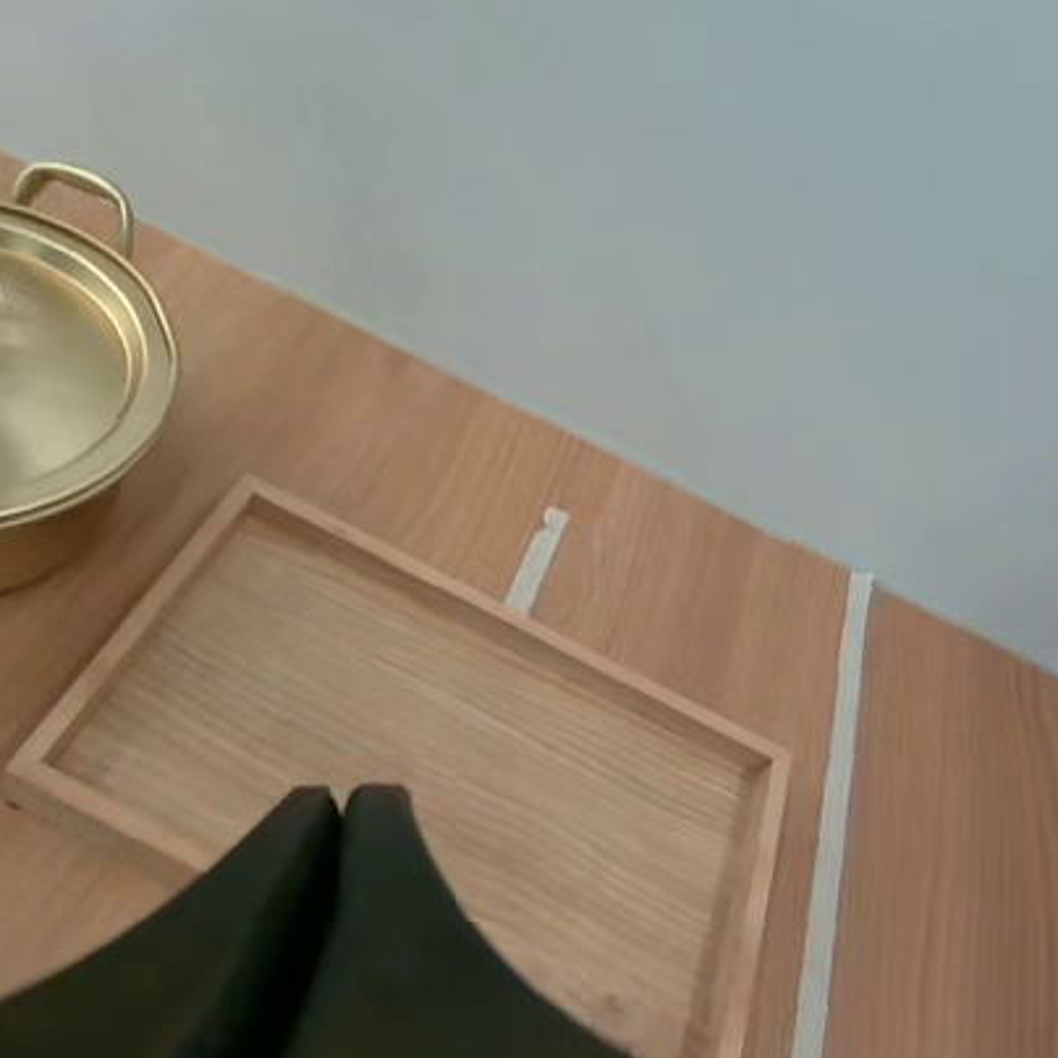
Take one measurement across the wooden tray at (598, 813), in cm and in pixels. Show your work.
Physical span ≈ 25.7 cm
Edges: (118, 631), (755, 950)
Apparent span = sqrt((755 - 118)^2 + (950 - 631)^2) = 712 px
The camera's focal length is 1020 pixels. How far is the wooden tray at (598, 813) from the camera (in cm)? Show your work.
Depth = focal length * physical span / apparent span = 1020 * 25.7 / 712 = 36.8 cm
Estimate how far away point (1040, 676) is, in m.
0.53
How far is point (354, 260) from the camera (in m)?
0.52
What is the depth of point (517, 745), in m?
0.41
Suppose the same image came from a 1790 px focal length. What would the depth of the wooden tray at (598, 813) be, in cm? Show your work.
Depth = focal length * physical span / apparent span = 1790 * 25.7 / 712 = 64.6 cm
